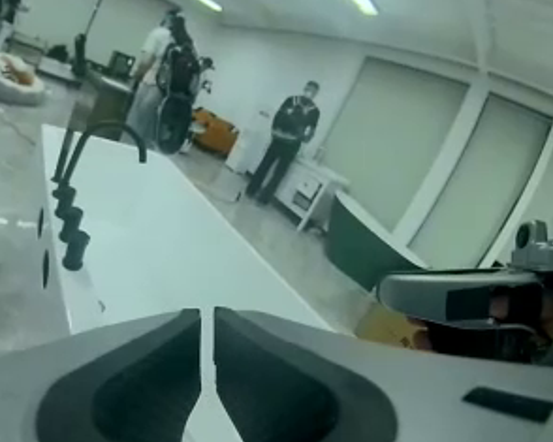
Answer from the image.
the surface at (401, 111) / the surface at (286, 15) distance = 2.45 meters
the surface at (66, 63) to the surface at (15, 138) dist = 3.92 meters
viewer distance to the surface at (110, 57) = 4.51 meters
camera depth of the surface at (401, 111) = 3.57 meters
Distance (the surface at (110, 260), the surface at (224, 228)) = 0.58 meters
